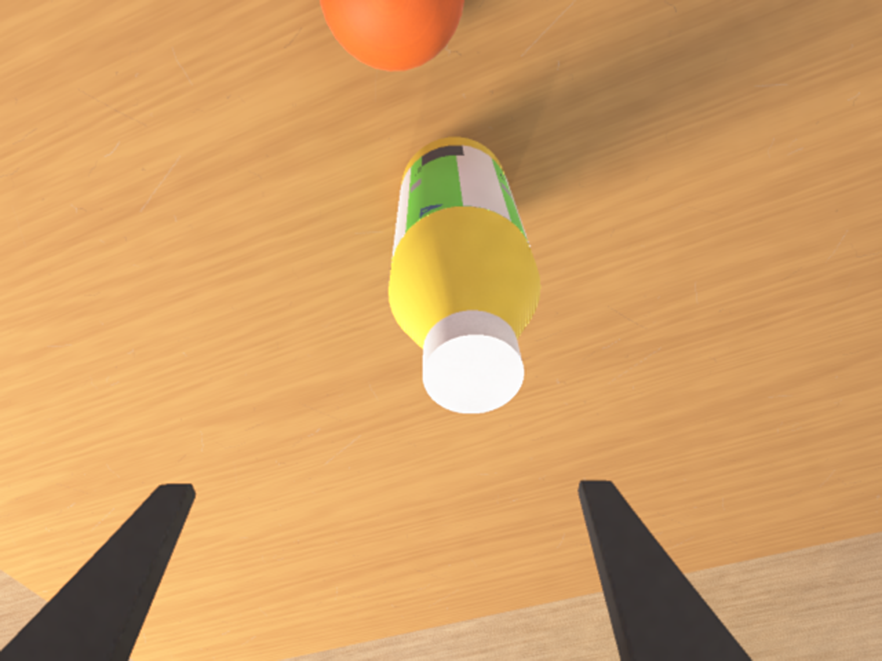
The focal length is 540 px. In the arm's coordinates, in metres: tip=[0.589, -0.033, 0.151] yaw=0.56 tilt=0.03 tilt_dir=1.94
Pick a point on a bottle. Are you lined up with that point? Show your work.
Bottle: pixel (463, 274)
Where the gripper would land: (403, 279)
Error right in the picture ≈ 0.020 m
Error up in the picture ≈ 0.007 m
Picture right, in the arm's axes = (cos(yaw), sin(yaw)) = (cos(0.56), sin(0.56)) = (0.847, 0.531)
Picture up, in the arm's axes = (-sin(yaw), cos(yaw)) = (-0.531, 0.847)
Move = error right × picture right + error up × picture up = 0.020 × (0.847, 0.531) + 0.007 × (-0.531, 0.847) = (0.013, 0.017) m
Goal = tip + move = (0.589, -0.033) + (0.013, 0.017) = (0.602, -0.016) m
Length of the move = √(0.013² + 0.017²) = 0.021 m
Lined up (within 0.02 m)? 0.021 ≥ 0.02, so no
